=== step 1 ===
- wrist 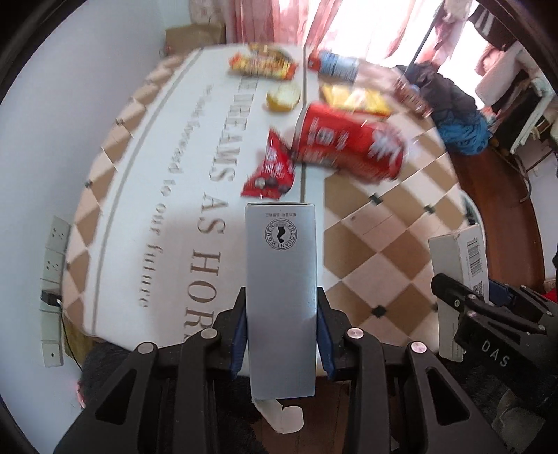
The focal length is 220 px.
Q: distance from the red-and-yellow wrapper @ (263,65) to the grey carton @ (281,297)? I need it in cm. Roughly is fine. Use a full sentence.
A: distance from the red-and-yellow wrapper @ (263,65) to the grey carton @ (281,297) is roughly 35 centimeters
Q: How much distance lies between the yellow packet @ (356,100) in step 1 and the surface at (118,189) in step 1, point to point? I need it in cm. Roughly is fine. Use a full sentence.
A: The actual distance between the yellow packet @ (356,100) in step 1 and the surface at (118,189) in step 1 is close to 34 centimeters.
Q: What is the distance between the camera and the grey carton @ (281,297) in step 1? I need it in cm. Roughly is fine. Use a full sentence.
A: In camera coordinates, the grey carton @ (281,297) in step 1 has a depth of 10 centimeters.
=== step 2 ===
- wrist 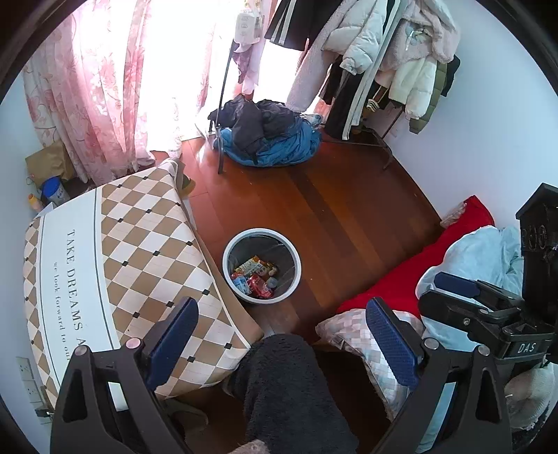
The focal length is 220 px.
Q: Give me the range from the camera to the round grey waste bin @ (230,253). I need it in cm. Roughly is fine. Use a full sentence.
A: The estimated depth of the round grey waste bin @ (230,253) from the camera is 65 centimeters.
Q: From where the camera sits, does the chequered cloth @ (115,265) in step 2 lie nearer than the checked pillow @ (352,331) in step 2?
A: Yes
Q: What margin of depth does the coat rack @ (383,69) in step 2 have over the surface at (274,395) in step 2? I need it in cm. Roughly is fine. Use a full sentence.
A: From the viewpoint, the coat rack @ (383,69) in step 2 is farther than the surface at (274,395) in step 2 by approximately 55 centimeters.
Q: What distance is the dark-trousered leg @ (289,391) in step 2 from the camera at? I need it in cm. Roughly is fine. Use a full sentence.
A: From the look of it, the dark-trousered leg @ (289,391) in step 2 is 29 centimeters from the camera.
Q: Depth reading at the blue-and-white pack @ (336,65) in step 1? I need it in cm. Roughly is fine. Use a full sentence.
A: From where the picture was taken, the blue-and-white pack @ (336,65) in step 1 is about 26 centimeters away.
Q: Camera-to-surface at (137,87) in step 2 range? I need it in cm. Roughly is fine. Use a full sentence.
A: From the lens, the surface at (137,87) in step 2 is about 60 centimeters away.
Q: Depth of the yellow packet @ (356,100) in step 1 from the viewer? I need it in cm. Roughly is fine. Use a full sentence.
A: The distance between the lens and the yellow packet @ (356,100) in step 1 is 25 centimeters.
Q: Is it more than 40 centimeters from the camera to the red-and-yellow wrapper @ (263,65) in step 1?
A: No
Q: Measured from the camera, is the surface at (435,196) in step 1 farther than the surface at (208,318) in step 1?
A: Yes
